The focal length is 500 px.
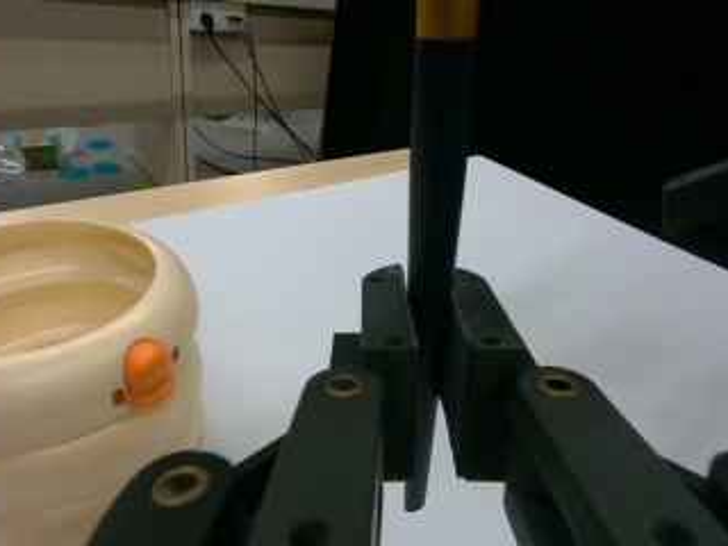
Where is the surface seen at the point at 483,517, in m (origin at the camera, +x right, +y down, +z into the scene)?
(0.055, 0.113, 0.225)

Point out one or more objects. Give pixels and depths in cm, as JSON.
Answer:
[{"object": "orange duck bill", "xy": [146, 367], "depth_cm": 15.3}, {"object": "dark slim stick", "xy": [437, 180], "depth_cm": 7.8}]

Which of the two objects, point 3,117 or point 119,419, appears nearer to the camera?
point 119,419

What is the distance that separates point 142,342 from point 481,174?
0.512 meters

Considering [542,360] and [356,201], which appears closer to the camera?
[542,360]

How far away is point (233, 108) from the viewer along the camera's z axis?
5.500 feet

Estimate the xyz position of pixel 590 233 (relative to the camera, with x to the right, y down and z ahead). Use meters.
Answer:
(0.235, -0.041, 0.503)

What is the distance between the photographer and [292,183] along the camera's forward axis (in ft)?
1.786

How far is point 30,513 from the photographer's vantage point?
0.160 meters

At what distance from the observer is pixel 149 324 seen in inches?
6.34

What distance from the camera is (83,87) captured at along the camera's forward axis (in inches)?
55.07

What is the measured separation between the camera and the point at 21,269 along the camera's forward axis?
202 millimetres

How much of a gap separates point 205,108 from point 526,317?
5.019 feet

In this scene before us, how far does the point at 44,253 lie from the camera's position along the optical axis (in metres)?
0.204

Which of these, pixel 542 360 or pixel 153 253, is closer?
pixel 153 253

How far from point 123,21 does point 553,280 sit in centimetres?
143.6

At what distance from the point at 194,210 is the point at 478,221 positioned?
27.2 centimetres

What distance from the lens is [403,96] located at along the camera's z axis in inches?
54.34
